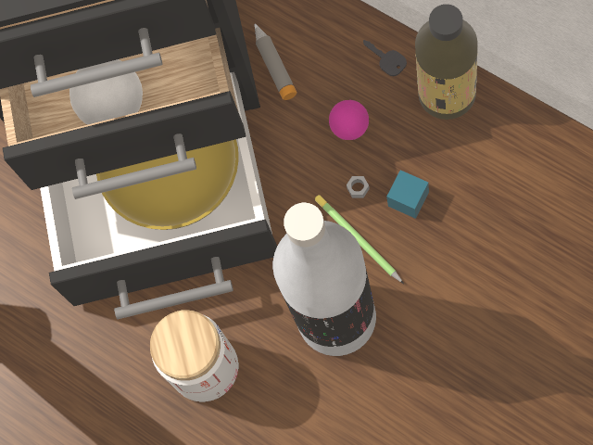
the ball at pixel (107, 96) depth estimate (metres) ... 1.2
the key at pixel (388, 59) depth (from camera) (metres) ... 1.4
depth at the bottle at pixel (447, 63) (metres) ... 1.3
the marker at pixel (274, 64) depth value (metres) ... 1.4
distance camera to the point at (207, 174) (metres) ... 1.4
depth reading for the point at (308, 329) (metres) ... 1.2
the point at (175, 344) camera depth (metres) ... 1.2
